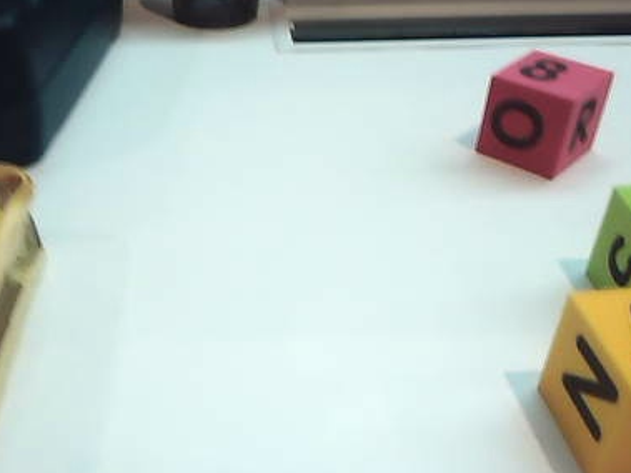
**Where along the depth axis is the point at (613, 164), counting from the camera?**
18.5 inches

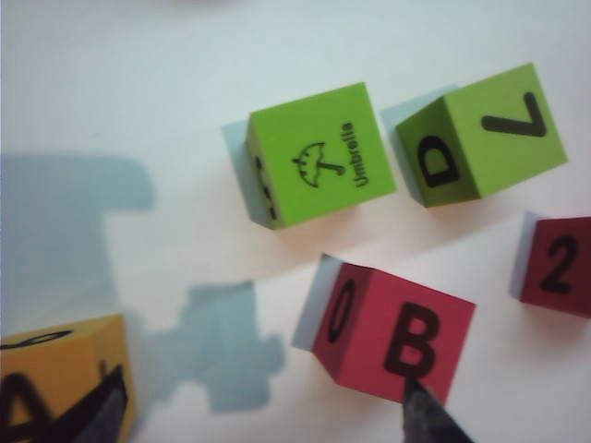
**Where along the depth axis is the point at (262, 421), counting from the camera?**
8.5 inches

